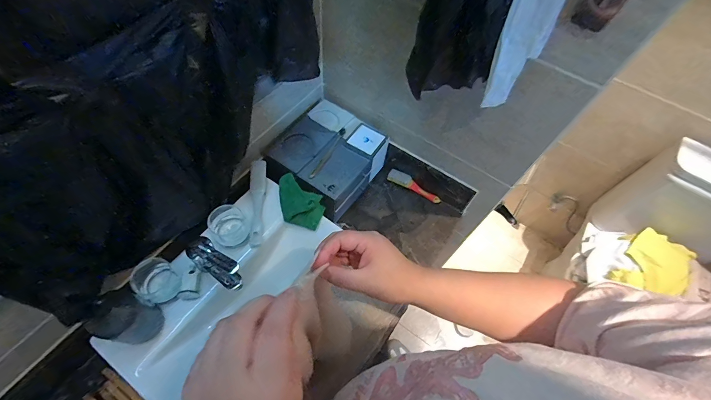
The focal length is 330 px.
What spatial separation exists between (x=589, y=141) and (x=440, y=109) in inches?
32.47

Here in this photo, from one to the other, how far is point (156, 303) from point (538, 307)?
613 mm

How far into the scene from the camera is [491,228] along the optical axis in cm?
170.3

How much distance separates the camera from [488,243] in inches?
65.14

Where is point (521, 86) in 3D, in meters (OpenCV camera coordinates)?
(0.307, -0.210, 0.606)

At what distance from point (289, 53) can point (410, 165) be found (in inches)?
17.85

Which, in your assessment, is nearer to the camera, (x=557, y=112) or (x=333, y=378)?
(x=333, y=378)

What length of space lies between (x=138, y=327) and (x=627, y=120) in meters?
1.482

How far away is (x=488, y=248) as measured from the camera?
1.650 meters

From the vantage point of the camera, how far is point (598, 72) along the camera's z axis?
0.517 metres

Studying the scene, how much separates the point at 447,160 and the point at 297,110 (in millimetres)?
412

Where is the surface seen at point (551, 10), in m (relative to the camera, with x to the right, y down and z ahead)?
(0.273, -0.263, 0.456)

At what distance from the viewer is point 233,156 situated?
0.663m

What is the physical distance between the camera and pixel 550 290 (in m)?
0.378

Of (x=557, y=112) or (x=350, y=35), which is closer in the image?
(x=557, y=112)

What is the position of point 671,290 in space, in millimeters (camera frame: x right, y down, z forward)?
(930, 267, 961)

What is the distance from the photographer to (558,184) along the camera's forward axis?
1.425 meters

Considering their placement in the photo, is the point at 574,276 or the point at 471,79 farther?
the point at 574,276

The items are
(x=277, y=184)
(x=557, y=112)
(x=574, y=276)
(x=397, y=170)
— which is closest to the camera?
(x=557, y=112)

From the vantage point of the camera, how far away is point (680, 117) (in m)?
1.023

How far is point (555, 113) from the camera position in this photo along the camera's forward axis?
0.616 meters

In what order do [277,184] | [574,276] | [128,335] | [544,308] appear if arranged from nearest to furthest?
[544,308] < [128,335] < [277,184] < [574,276]

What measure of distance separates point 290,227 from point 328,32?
0.466 meters
